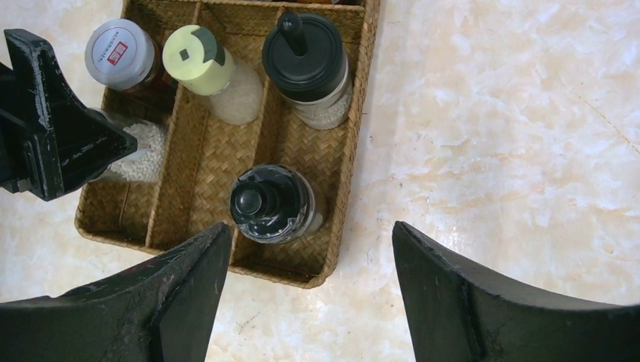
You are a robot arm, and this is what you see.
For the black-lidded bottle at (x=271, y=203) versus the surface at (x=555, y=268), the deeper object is the surface at (x=555, y=268).
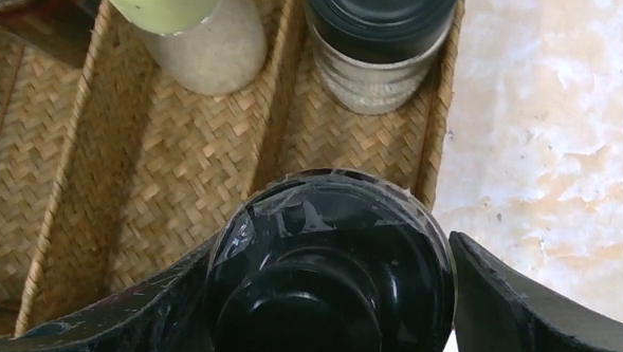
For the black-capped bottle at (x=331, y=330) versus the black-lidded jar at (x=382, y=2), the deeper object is the black-lidded jar.
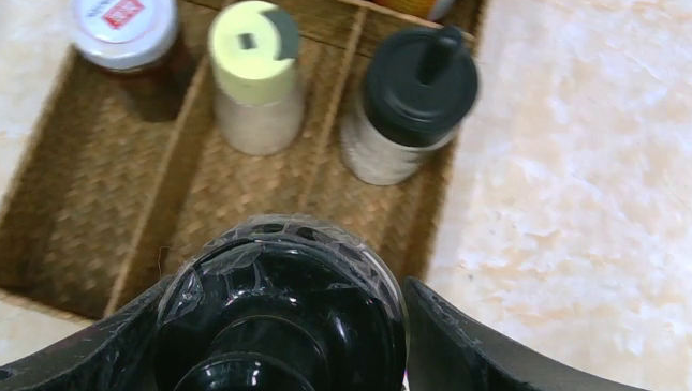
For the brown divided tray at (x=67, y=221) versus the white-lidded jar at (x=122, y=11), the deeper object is the brown divided tray.
